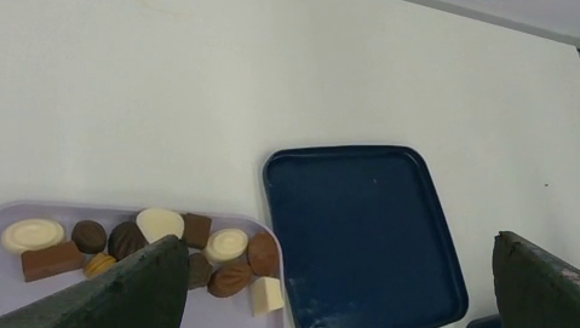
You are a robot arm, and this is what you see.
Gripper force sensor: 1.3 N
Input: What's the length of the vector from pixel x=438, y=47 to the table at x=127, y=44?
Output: 0.377m
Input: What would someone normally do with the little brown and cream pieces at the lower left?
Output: They look like chocolates, which are normally eaten as a sweet treat.
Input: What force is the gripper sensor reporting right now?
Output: 1.3 N
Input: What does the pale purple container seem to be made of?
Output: It seems to be made of plastic.
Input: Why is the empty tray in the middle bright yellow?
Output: It isn't yellow; the empty tray is dark blue.
